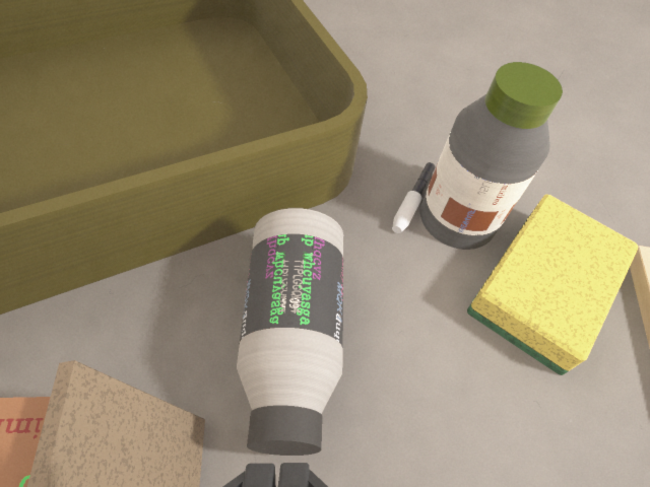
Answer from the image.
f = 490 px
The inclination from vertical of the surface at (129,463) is 22°.
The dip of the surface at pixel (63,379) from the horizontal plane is 22°.
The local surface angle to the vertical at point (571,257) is 90°.
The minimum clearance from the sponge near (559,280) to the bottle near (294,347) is 7 centimeters.
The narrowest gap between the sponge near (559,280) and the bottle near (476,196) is 1 centimeter.
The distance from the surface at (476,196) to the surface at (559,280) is 6 centimeters.
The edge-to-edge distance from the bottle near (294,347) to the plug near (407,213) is 4 centimeters.
